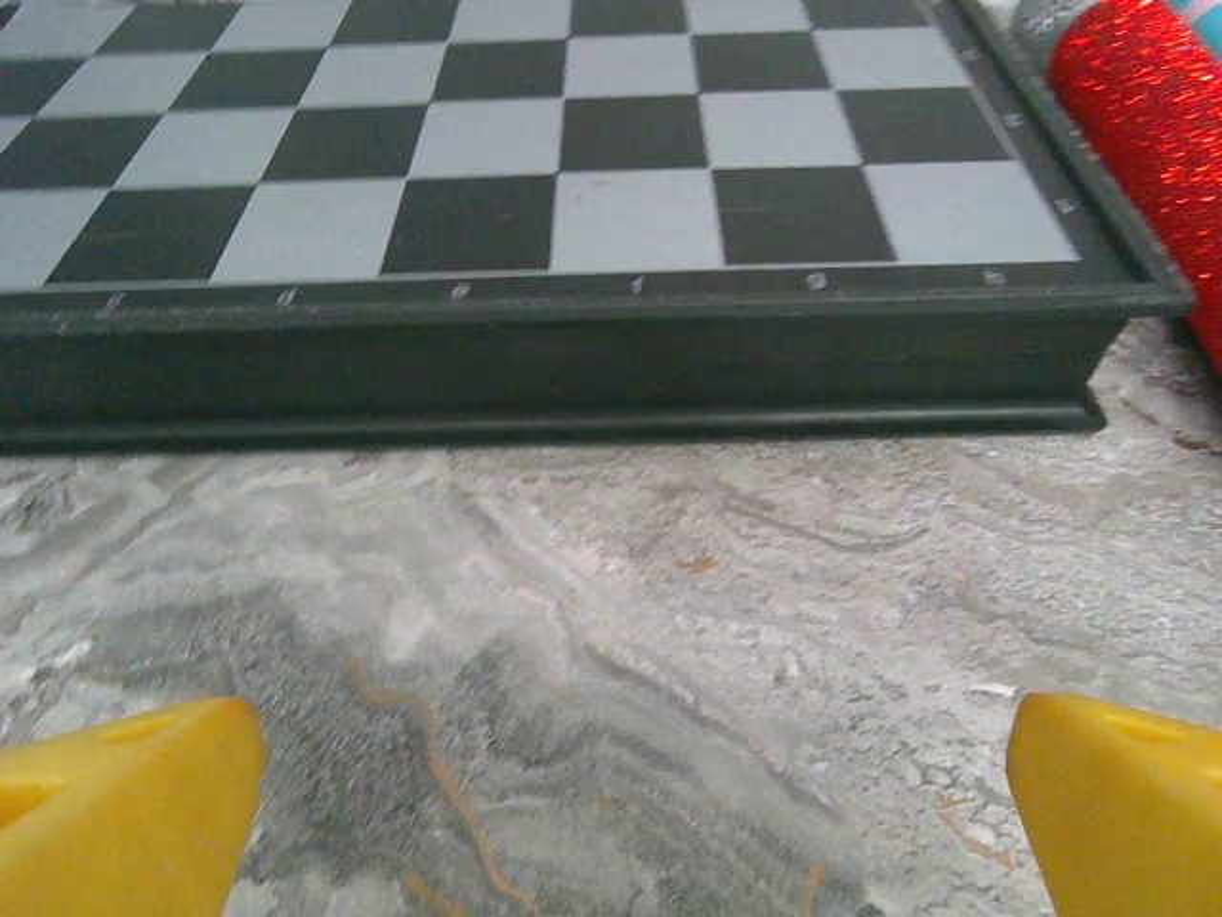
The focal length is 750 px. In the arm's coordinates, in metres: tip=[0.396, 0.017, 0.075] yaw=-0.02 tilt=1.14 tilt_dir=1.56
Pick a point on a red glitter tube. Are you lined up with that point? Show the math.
Red glitter tube: at (1135, 75)
Where the gripper would land if it went straight down: (633, 849)
Error right in the picture ≈ 0.158 m
Error up in the picture ≈ 0.209 m
Picture right, in the arm's axes = (cos(yaw), sin(yaw)) = (cos(-0.02), sin(-0.02)) = (1.000, -0.020)
Picture up, in the arm's axes = (-sin(yaw), cos(yaw)) = (0.020, 1.000)
Move = error right × picture right + error up × picture up = 0.158 × (1.000, -0.020) + 0.209 × (0.020, 1.000) = (0.162, 0.206) m
Target = tip + move = (0.396, 0.017) + (0.162, 0.206) = (0.558, 0.223) m
Length of the move = √(0.162² + 0.206²) = 0.262 m
Lined up (within 0.02 m)? 0.262 ≥ 0.02, so no
